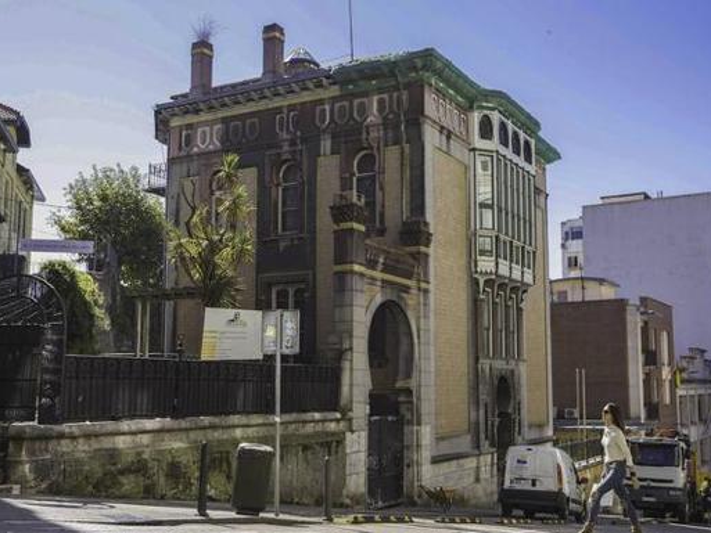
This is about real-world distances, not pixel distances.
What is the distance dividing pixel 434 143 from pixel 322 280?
5.46m

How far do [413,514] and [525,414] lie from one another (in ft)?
40.9

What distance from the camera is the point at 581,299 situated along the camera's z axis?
54791mm

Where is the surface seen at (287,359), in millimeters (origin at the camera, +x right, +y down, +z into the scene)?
(-1857, 2542, 23254)

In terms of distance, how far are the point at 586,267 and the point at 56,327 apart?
198 ft

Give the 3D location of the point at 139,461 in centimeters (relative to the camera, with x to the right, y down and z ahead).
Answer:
(-354, 320, 1396)

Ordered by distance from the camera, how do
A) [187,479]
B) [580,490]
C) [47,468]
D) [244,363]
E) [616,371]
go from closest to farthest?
[47,468] < [187,479] < [244,363] < [580,490] < [616,371]

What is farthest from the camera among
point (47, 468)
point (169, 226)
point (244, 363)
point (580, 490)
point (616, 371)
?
point (616, 371)

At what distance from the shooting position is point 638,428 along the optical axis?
1807 inches

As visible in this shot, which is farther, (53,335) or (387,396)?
(387,396)

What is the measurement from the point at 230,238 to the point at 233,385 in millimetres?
6888

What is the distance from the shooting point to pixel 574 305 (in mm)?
49800

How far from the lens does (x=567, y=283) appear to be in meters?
57.0

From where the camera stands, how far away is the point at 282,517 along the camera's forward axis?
41.7 feet

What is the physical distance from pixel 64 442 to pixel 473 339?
684 inches

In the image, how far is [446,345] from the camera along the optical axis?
85.9 ft

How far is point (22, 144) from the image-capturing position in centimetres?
4209

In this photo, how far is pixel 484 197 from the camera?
28109 millimetres

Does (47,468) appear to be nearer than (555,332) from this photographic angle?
Yes

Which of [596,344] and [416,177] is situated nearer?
[416,177]

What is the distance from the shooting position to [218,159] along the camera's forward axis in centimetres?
2890

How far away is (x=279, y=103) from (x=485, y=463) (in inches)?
541

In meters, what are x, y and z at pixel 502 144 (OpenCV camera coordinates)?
(5.09, -4.22, 29.23)
